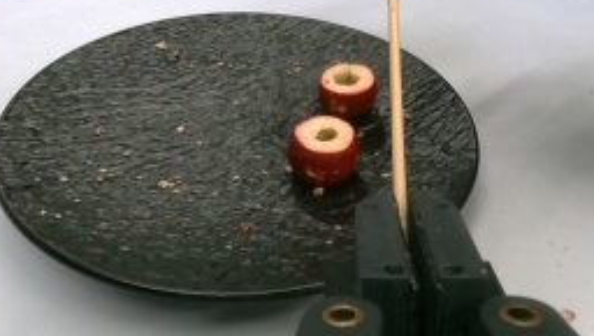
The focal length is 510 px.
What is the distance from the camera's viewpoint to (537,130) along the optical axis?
274mm

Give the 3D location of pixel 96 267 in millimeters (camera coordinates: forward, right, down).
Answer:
(166, -63, 32)

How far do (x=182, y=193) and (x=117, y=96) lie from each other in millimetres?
74

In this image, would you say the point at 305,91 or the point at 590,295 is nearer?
the point at 590,295

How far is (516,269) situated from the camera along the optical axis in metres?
0.198

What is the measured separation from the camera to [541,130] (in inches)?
10.80

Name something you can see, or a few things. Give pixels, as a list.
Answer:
- skewer [393,68]

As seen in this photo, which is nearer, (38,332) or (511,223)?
(38,332)

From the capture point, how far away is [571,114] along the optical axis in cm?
28.7

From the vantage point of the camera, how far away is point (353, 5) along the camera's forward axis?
1.278ft

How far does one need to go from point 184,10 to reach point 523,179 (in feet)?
0.830

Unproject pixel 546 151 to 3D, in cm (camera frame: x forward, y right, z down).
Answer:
(25.9, 13.4, -0.9)

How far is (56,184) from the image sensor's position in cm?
20.2

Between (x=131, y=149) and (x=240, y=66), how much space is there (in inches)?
3.41

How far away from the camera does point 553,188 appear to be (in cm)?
23.7

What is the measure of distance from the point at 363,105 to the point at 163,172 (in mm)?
99

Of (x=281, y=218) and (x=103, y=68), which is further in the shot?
(x=103, y=68)

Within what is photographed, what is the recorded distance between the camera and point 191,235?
7.48 inches
